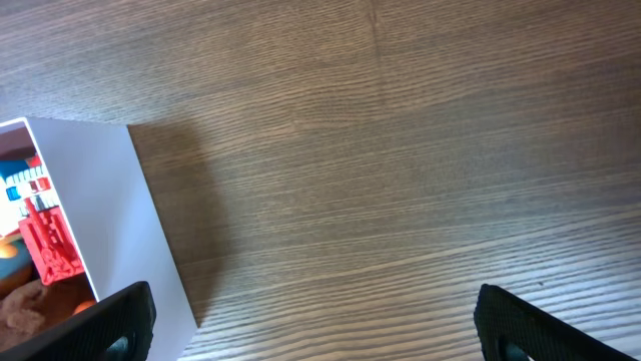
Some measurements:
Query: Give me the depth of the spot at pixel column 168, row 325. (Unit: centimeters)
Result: Its depth is about 24.8cm.
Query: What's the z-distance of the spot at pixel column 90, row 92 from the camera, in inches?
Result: It's about 10.6in away.
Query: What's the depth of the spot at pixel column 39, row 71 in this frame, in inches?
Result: The camera is 10.6in from the spot at pixel column 39, row 71.
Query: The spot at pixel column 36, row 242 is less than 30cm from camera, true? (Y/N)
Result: Y
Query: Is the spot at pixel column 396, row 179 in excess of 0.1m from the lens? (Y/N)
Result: Y
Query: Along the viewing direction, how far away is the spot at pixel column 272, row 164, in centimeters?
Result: About 26.9cm.
